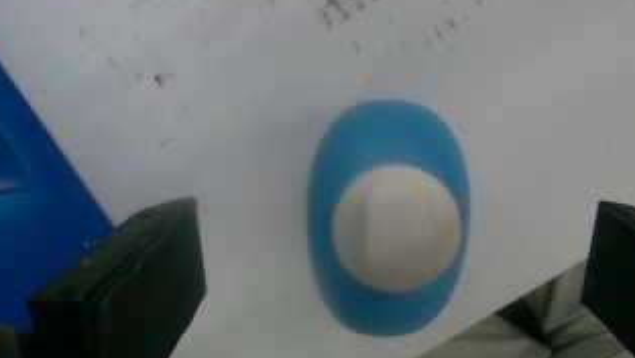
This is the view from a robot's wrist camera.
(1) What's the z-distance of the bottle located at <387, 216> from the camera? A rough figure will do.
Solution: around 102 mm
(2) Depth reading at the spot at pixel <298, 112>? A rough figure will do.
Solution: around 294 mm
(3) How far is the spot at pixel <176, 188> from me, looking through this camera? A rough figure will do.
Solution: around 305 mm
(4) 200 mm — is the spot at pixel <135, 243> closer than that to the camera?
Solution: yes
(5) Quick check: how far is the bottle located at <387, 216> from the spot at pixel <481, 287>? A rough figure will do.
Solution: around 226 mm
